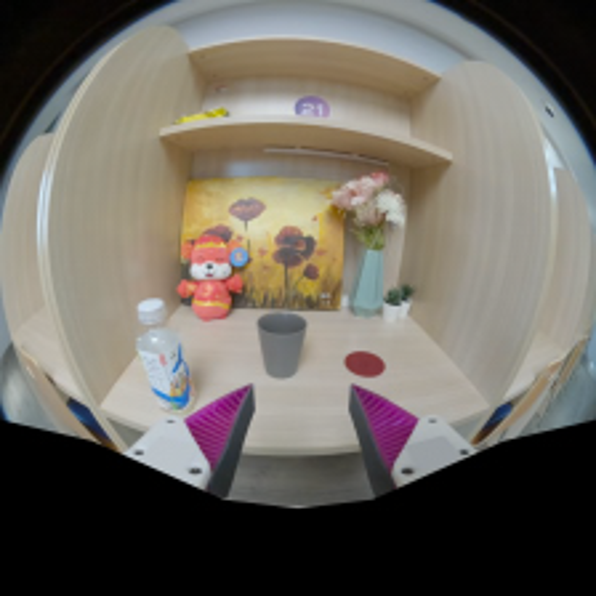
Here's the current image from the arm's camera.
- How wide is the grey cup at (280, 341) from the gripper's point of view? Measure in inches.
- Around 2.6 in.
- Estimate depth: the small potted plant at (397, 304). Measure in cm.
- Around 65.0 cm.
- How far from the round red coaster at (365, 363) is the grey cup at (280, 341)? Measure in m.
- Around 0.210 m.
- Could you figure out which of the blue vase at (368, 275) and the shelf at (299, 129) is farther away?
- The blue vase.
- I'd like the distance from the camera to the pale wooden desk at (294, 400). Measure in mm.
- Around 367 mm.
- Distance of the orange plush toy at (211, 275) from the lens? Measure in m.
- Around 0.564 m.
